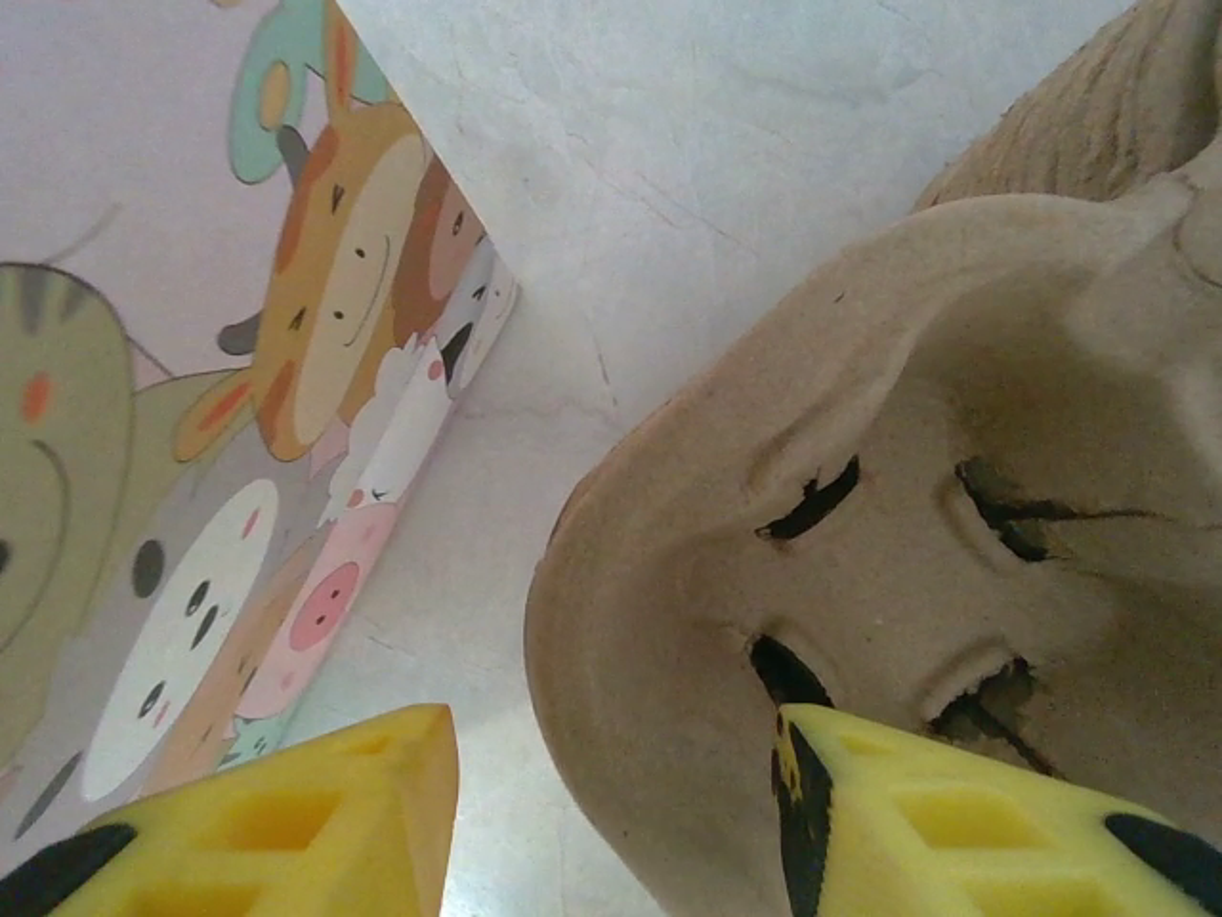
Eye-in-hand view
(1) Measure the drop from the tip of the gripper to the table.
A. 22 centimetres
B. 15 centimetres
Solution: B
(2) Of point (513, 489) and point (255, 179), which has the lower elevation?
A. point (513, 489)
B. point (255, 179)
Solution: A
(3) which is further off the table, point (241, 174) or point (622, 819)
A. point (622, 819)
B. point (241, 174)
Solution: B
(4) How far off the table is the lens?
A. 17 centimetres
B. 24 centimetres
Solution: B
